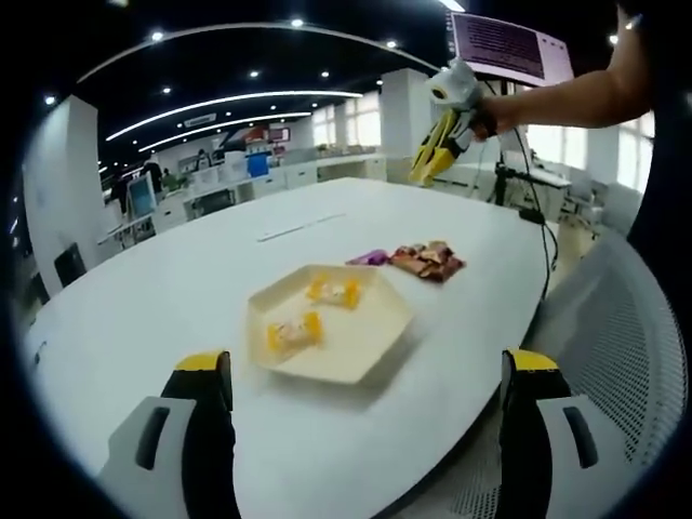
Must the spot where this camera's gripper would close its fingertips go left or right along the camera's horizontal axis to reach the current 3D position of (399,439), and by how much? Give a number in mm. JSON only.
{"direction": "right", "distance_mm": 35}

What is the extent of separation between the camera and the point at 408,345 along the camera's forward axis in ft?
0.826

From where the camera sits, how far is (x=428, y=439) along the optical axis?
0.147 metres

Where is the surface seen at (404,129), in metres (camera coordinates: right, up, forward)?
(0.814, 2.440, 3.822)

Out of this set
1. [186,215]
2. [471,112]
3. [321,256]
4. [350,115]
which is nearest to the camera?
[471,112]

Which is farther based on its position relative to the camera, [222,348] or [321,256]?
[321,256]

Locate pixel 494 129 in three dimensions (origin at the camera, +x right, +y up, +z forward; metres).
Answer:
(0.207, 0.201, 0.273)

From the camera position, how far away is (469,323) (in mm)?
270

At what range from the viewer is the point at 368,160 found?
310.7 cm

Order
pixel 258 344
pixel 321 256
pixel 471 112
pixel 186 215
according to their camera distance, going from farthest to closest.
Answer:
1. pixel 186 215
2. pixel 321 256
3. pixel 471 112
4. pixel 258 344

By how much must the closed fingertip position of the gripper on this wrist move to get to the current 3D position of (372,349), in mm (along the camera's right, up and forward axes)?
(14, -54, 119)

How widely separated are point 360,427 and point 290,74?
555.4 centimetres

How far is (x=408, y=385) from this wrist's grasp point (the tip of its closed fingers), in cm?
12.2

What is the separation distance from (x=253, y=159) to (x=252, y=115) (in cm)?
452.1

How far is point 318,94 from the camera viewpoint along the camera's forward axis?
4.658 metres

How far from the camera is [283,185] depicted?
2.420m

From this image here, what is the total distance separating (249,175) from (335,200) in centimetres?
198.3

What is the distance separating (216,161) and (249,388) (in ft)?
20.864

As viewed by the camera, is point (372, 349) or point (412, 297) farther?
point (412, 297)

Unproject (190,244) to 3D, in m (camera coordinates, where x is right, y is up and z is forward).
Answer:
(-0.557, 0.041, 0.591)

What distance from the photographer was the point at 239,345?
0.253 m

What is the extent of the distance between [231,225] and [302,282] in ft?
1.782

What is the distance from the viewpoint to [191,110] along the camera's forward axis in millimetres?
3570

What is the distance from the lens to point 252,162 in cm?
222.8

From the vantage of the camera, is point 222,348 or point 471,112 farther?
point 471,112

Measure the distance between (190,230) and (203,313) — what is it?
632 mm

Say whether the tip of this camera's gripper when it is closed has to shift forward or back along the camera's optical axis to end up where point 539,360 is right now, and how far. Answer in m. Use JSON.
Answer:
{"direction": "back", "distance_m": 0.049}
